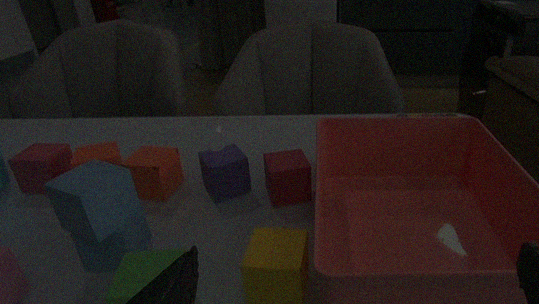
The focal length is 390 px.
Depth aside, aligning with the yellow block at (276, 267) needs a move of 42 millimeters left and 199 millimeters down.
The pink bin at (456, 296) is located 261 millimeters from the end effector's fingertips.
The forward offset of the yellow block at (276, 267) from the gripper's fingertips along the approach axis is 200 millimeters.
